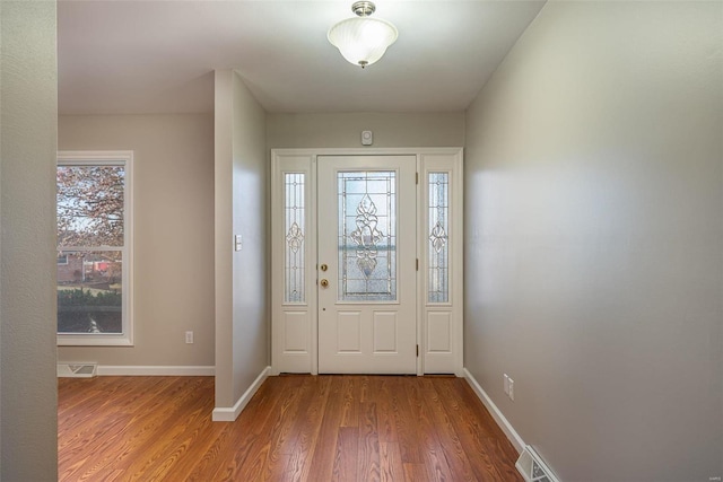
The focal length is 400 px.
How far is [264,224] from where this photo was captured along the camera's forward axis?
378 cm

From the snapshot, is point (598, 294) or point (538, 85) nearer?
point (598, 294)

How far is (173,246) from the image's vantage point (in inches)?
153

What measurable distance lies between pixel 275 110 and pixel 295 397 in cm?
254

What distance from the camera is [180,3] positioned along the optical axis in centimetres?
207

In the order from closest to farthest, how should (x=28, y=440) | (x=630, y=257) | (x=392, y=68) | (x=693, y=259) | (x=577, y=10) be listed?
(x=28, y=440) → (x=693, y=259) → (x=630, y=257) → (x=577, y=10) → (x=392, y=68)

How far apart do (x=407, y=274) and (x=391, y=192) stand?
0.80m

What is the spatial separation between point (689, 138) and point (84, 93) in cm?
397

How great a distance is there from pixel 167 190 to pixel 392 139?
2.21 metres

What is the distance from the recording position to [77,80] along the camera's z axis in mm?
3055

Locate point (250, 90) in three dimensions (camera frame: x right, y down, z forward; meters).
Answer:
(-0.90, -1.22, 3.28)

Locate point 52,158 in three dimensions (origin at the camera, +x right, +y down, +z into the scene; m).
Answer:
(-0.80, -0.21, 1.05)

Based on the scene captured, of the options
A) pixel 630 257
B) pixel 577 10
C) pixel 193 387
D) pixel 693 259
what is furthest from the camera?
pixel 193 387

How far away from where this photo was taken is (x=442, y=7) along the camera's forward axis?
2098mm

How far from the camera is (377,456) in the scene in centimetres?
236

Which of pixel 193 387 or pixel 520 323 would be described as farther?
pixel 193 387

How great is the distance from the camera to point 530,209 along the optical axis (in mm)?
2279

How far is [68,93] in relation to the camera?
3.31m

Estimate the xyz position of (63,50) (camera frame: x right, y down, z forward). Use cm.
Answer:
(-187, -120, 254)

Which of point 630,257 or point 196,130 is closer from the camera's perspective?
point 630,257

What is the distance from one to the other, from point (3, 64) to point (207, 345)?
11.1 feet

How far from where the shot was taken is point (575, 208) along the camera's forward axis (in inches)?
69.7

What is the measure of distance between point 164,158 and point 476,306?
10.5 ft
